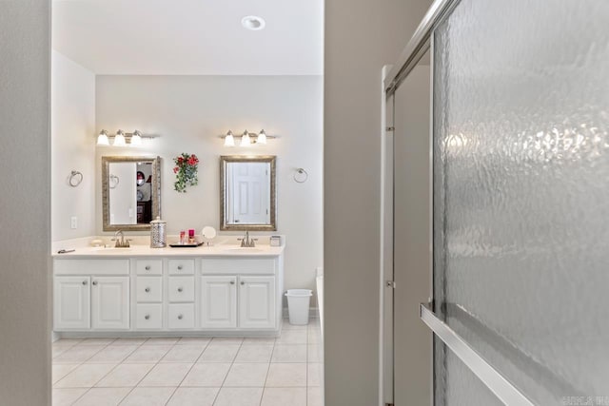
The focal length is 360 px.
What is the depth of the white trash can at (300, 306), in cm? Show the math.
Opposite edges: (298, 289), (298, 325)
Physical span: about 37.4 cm
Apparent span = 325 - 289 = 36 px
Depth = focal length * physical span / apparent span = 360 * 37.4 / 36 = 374.0 cm
